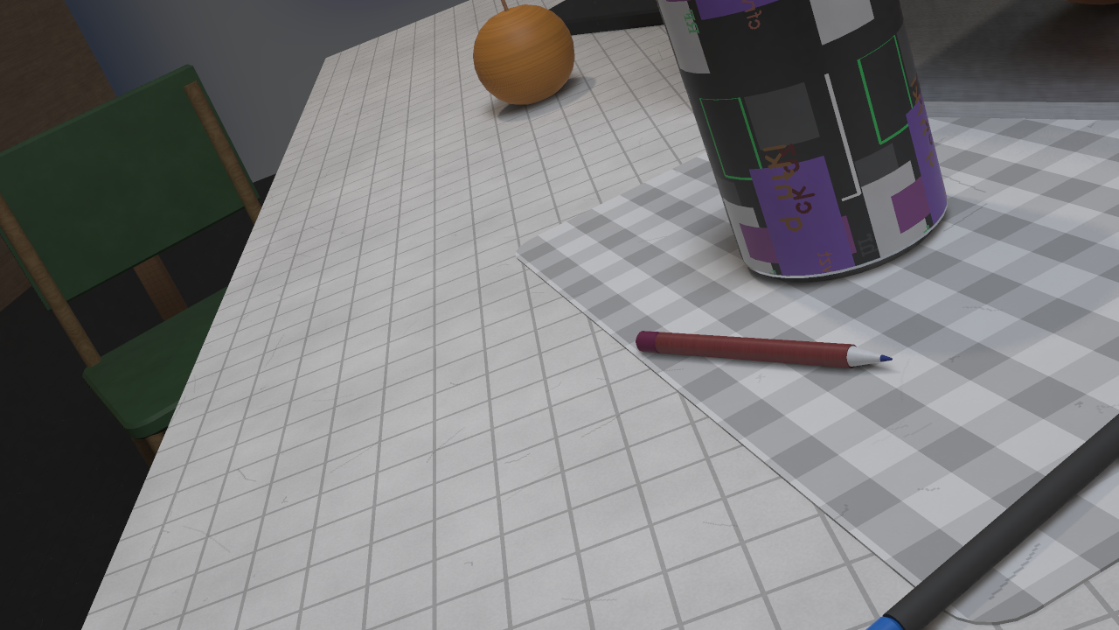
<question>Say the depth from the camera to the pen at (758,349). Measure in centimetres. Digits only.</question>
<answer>36.2</answer>
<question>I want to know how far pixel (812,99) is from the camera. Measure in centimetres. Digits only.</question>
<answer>36.3</answer>
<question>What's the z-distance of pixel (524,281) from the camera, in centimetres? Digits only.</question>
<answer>49.5</answer>
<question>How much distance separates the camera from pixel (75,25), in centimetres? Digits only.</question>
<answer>542.8</answer>
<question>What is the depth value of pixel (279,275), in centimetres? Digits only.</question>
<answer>62.6</answer>
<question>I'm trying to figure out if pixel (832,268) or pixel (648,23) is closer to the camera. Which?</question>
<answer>pixel (832,268)</answer>
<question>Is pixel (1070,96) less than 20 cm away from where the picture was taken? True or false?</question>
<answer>False</answer>
